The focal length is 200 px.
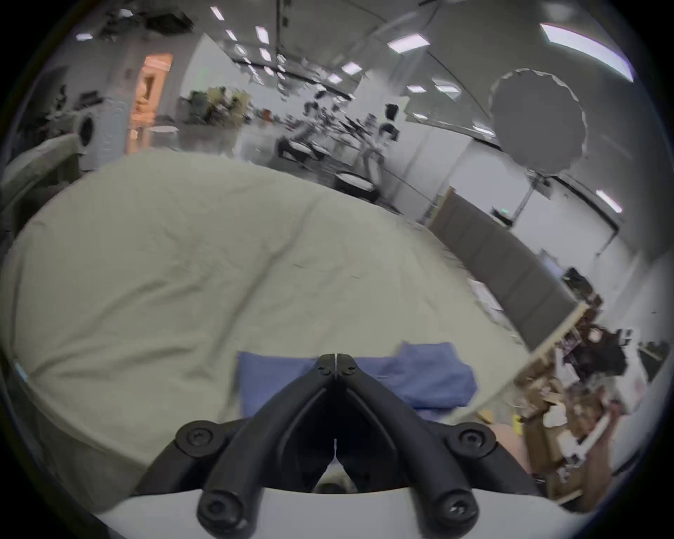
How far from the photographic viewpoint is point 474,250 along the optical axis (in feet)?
3.36

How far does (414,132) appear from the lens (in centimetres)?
324.6

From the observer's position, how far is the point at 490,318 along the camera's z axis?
0.69m

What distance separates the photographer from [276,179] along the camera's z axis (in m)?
0.86

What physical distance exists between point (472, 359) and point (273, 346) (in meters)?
0.50

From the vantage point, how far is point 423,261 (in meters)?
0.83

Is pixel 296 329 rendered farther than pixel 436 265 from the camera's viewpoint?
No

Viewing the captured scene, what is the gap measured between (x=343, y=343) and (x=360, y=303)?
0.12 meters

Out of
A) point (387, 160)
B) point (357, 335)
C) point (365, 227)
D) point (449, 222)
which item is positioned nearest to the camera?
point (357, 335)

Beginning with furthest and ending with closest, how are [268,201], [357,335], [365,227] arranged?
[365,227] > [268,201] > [357,335]

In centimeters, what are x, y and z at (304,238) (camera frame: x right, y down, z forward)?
(-9.0, -8.6, 53.0)

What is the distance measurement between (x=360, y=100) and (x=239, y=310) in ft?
22.40

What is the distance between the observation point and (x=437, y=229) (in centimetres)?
132.7

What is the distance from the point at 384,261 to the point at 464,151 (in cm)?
291.0

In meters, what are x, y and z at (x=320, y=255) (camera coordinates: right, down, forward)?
(-0.042, -0.038, 0.500)

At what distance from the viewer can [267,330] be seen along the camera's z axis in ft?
0.90

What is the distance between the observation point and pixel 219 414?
6.21 inches

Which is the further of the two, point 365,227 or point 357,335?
point 365,227

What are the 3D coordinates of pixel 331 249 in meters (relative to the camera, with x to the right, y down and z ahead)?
(-0.017, -0.057, 0.543)

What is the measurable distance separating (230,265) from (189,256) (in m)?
0.08

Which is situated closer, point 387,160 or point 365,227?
point 365,227

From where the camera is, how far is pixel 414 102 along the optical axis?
5.38 m

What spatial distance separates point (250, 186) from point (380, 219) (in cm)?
66.8
